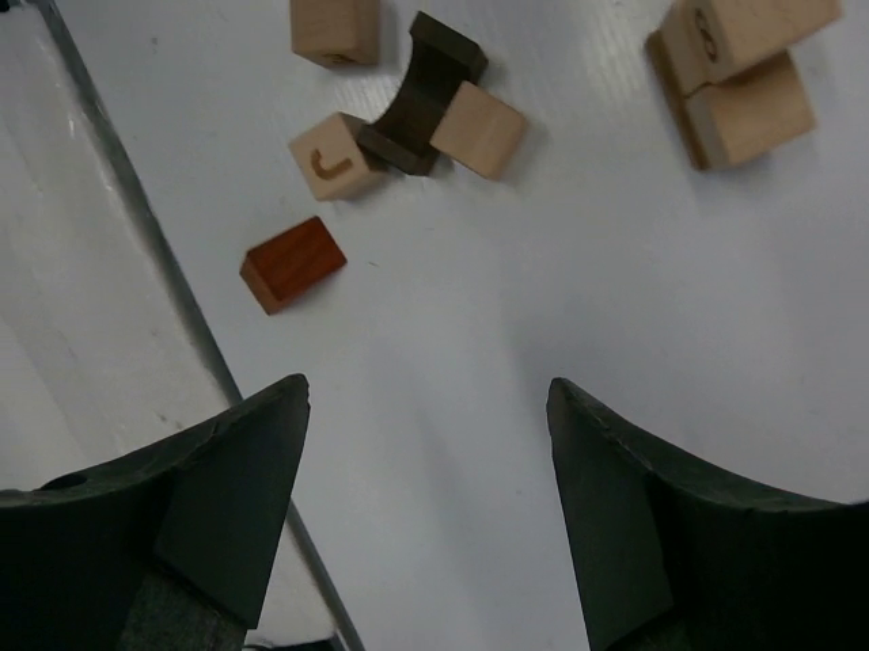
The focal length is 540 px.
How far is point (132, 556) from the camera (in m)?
0.069
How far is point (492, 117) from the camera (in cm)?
21.9
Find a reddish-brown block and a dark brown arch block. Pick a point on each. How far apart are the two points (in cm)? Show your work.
Reddish-brown block: at (292, 263), depth ≈ 26.8 cm
Dark brown arch block: at (429, 95), depth ≈ 23.3 cm
Difference across the image ≈ 9.9 cm
Depth difference = 26.8 - 23.3 = 3.5 cm
Total distance = sqrt(difference across the image^2 + depth difference^2) = sqrt(9.9^2 + 3.5^2) = 10.5 cm
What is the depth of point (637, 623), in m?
0.081
